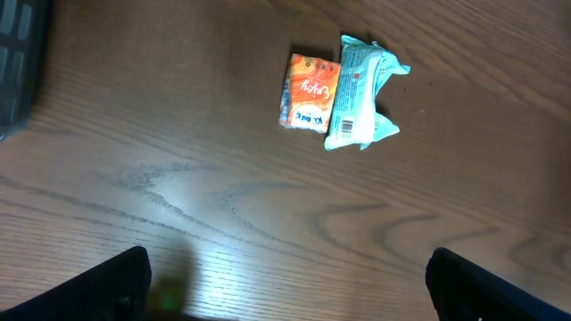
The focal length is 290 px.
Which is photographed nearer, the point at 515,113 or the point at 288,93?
the point at 288,93

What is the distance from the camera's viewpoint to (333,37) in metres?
0.329

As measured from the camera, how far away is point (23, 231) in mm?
292

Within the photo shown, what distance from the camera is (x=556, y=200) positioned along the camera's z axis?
17.49 inches

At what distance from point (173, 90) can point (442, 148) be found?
0.339 metres

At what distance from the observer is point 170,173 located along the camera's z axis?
314 mm

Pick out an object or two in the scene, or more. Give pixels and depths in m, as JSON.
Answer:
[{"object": "white label", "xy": [346, 112], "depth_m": 0.316}]

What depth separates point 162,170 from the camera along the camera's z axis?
0.312m

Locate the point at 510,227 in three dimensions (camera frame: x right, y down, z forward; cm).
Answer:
(33.7, 10.1, 43.3)

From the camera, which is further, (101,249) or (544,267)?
(544,267)

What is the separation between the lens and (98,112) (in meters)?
0.289

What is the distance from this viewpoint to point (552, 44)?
1.300 feet

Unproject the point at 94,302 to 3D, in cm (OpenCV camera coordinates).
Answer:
(-4.7, 3.4, 6.9)

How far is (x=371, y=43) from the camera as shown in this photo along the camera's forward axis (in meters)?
0.339

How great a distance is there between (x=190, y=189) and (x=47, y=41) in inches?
7.63

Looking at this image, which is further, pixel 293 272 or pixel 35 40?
pixel 293 272

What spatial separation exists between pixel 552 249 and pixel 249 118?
0.522 meters

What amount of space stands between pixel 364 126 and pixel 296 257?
181 millimetres
